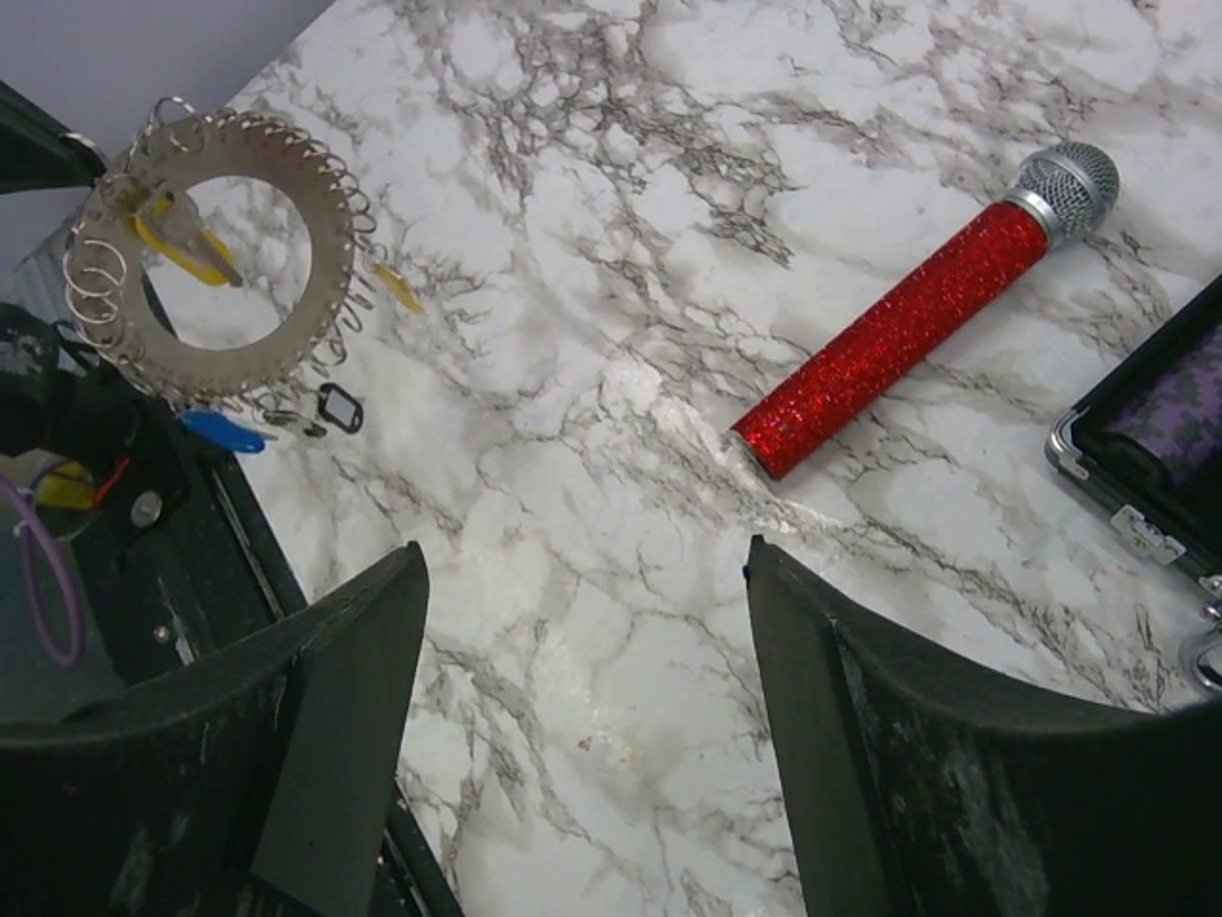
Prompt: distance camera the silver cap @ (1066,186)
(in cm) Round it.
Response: 37 centimeters

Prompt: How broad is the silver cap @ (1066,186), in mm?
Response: 48 millimeters

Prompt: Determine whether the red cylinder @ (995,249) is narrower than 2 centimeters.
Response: no

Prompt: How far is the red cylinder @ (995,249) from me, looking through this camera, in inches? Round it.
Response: 15 inches

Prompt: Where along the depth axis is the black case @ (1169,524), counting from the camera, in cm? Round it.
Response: 31 centimeters

